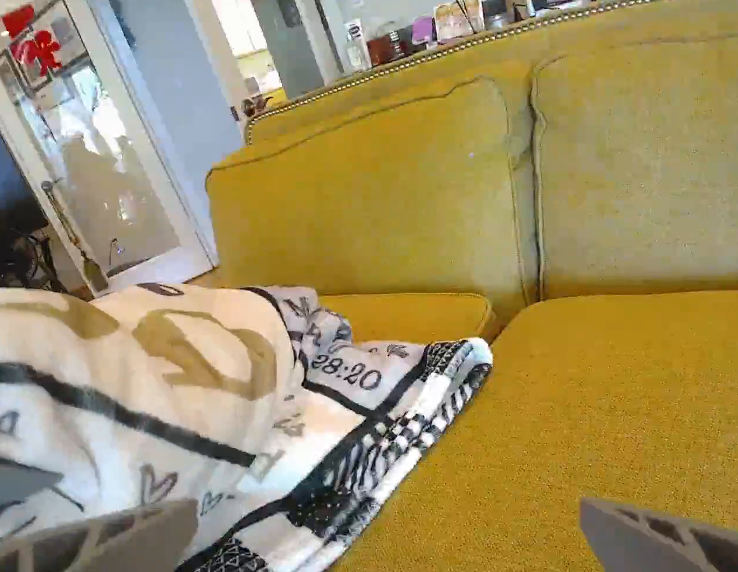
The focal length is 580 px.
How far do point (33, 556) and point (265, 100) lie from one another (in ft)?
7.624

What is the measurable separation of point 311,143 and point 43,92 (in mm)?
3325

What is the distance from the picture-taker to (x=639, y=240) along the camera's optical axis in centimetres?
65.5

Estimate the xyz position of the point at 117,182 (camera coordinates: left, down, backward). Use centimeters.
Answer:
(163.9, -69.2, -372.5)

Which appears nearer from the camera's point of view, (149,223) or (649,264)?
(649,264)

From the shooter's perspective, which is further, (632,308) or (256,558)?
(632,308)

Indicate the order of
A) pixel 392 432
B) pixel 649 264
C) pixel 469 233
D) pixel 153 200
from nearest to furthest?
pixel 392 432 → pixel 649 264 → pixel 469 233 → pixel 153 200

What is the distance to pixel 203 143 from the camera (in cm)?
354.5

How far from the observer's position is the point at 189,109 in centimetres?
346.6

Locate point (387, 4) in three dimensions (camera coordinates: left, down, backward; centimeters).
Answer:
(-7.4, -119.7, -243.8)

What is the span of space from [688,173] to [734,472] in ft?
1.311

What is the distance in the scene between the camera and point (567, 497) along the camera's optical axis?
1.164ft

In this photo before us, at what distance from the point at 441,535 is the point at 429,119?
0.605 meters

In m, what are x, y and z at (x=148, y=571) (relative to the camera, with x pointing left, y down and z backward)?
(0.038, 0.048, -0.091)

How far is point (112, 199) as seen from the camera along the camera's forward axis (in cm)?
377.4

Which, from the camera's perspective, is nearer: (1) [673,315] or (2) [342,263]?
(1) [673,315]

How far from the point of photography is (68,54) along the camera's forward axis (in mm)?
3361

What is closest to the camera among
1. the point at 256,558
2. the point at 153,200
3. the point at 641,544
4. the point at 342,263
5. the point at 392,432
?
the point at 641,544

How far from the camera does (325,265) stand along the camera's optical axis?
0.935 m

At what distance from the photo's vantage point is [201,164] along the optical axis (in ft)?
11.957

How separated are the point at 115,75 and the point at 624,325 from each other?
11.888 feet

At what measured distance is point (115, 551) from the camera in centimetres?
8.3

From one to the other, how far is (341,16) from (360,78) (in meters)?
1.652
